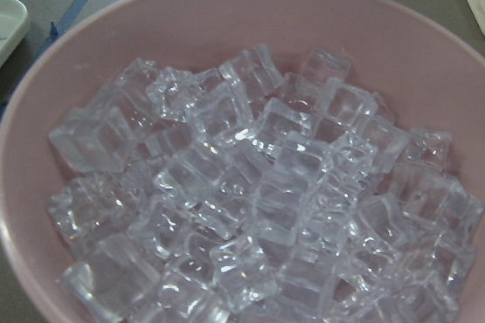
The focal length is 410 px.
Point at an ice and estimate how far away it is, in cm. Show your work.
Pixel: (114, 277)
Endpoints: (89, 253), (134, 305)
Size in pixels = sqrt((134 - 89)^2 + (305 - 253)^2) = 69 px
True size ≈ 2.4 cm
Depth = focal length * true size / size in pixels = 410 * 2.4 / 69 = 14.3 cm
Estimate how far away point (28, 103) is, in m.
0.151
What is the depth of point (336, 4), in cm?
21.5
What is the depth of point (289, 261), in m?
0.163
